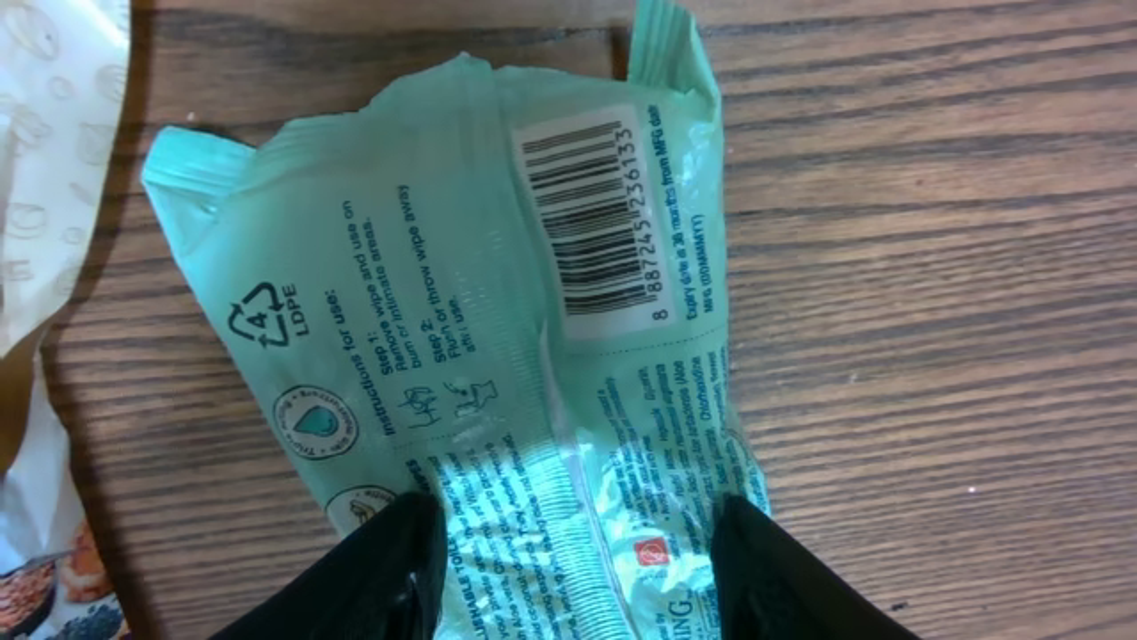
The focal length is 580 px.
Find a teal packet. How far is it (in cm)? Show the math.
Location: (452, 256)
Opposite edges: (273, 428), (725, 306)
Span in the image = √((725 - 273)² + (428 - 306)²) = 468 px
Real span ≈ 6.8 cm
Depth = focal length · real span / span in the image = 580 · 6.8 / 468 = 8.4 cm
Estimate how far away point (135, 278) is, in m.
0.096
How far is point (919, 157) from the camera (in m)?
0.101
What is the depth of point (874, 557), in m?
0.135
